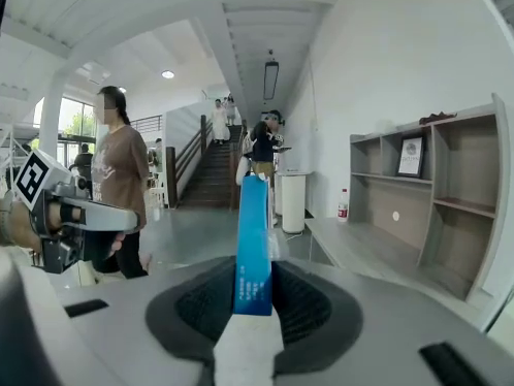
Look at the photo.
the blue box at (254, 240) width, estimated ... 2.0 centimeters.
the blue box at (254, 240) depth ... 9.9 centimeters.
